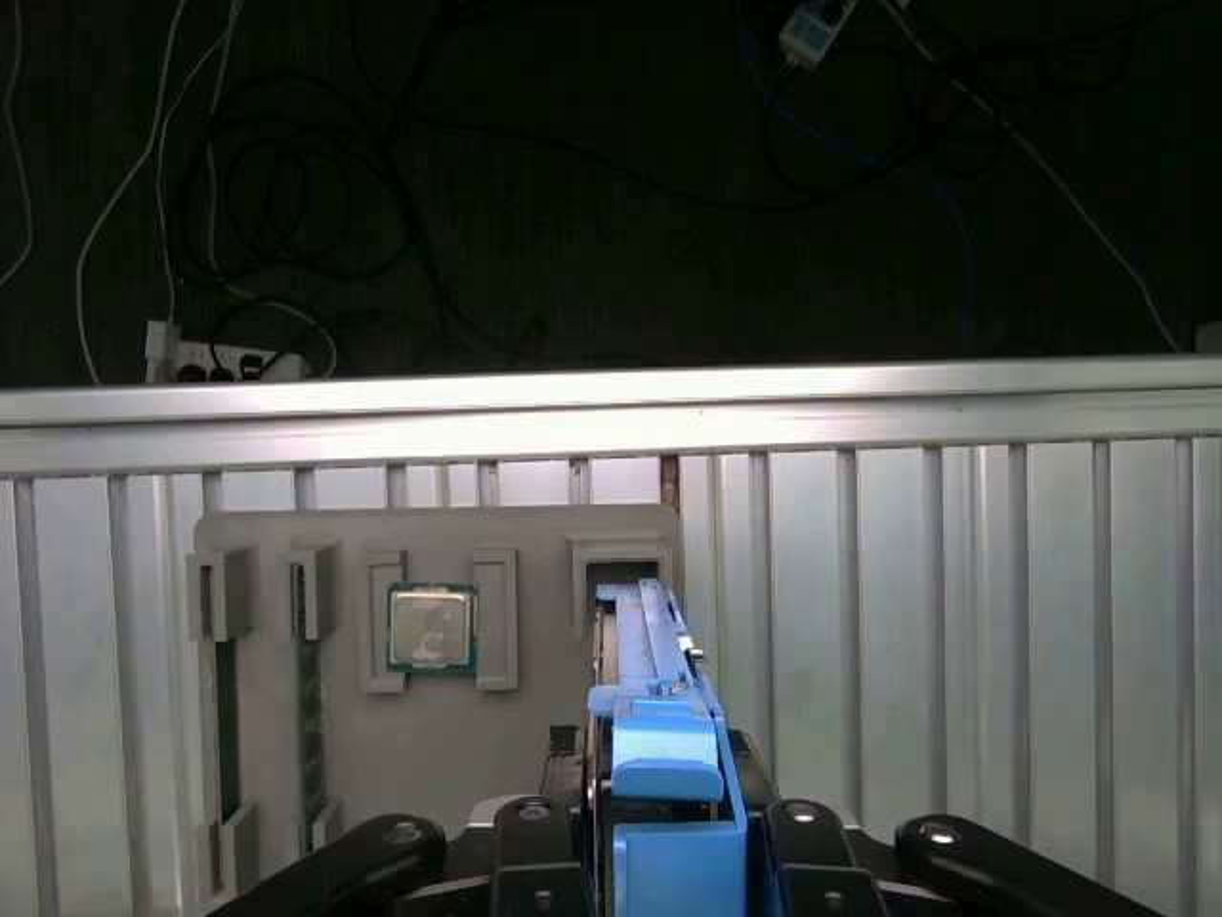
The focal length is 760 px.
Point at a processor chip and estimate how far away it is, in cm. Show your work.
Location: (430, 616)
Edge pixels: (431, 670), (433, 584)
Size in pixels = √((433 - 431)² + (670 - 584)²) = 86 px
Physical size ≈ 3.6 cm
Depth = focal length · physical size / size in pixels = 760 · 3.6 / 86 = 31.8 cm
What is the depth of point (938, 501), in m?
0.343
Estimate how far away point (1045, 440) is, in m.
0.344
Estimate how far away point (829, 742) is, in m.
0.343
